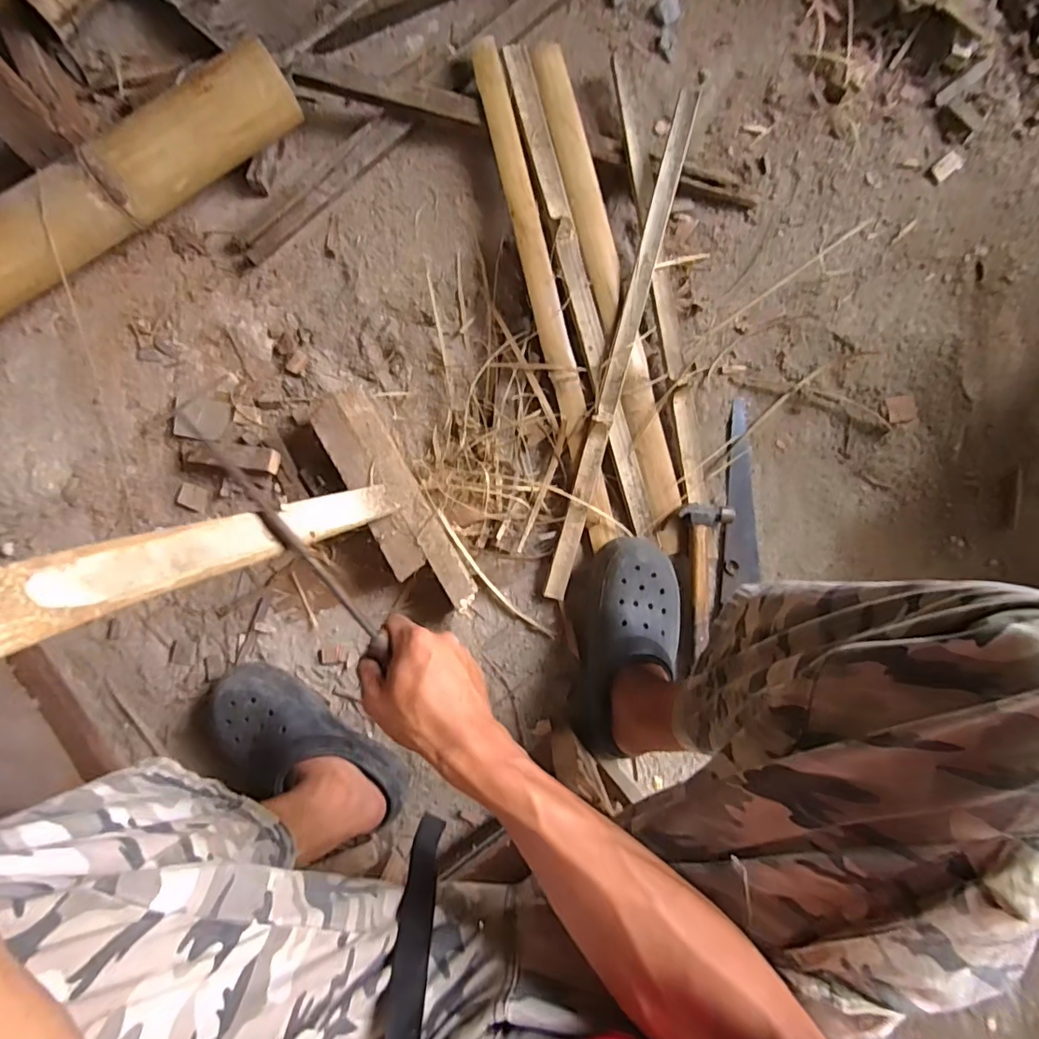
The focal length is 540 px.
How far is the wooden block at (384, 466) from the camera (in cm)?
69.9
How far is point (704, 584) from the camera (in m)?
0.70
